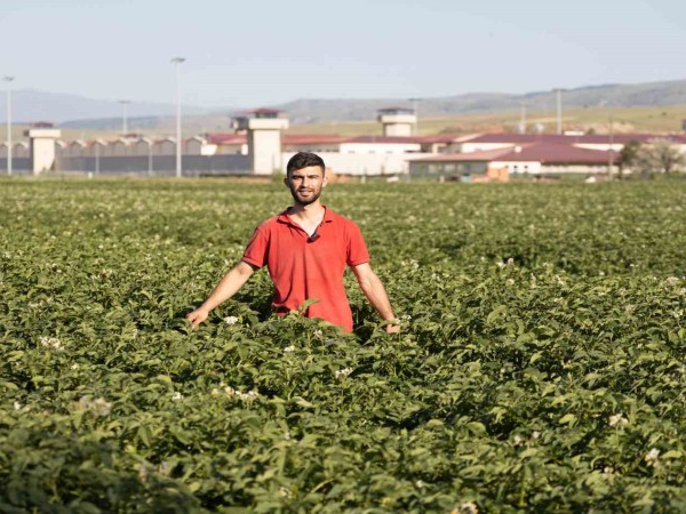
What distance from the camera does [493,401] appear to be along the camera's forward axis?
25.1 feet

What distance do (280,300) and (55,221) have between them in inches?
866

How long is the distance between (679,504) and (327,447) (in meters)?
1.75

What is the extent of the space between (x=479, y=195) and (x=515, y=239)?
34.5 metres

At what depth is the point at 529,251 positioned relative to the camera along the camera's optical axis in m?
22.9

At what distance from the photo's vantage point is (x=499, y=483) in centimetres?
631

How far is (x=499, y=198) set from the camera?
2219 inches

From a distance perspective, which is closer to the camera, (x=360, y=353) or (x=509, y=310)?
(x=360, y=353)

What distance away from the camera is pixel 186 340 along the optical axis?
29.8 ft

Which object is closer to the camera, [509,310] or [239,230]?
[509,310]

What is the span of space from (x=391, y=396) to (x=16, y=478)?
10.00 feet

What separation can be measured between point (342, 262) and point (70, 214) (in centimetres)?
2624

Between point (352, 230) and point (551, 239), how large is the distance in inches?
587

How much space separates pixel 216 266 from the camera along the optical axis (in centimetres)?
1601

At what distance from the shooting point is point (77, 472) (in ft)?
18.3

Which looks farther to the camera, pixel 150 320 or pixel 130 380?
pixel 150 320

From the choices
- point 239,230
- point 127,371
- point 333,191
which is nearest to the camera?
point 127,371

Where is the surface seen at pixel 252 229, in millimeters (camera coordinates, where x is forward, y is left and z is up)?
(29569, 2038, 628)

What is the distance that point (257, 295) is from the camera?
40.8ft

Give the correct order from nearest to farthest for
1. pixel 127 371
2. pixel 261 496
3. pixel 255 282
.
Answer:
pixel 261 496 < pixel 127 371 < pixel 255 282

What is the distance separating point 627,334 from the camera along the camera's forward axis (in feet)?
33.3

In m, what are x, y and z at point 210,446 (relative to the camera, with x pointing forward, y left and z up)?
(6.53, 0.65, -0.94)

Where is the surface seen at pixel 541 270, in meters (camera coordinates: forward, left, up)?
(16.20, -2.42, -0.16)
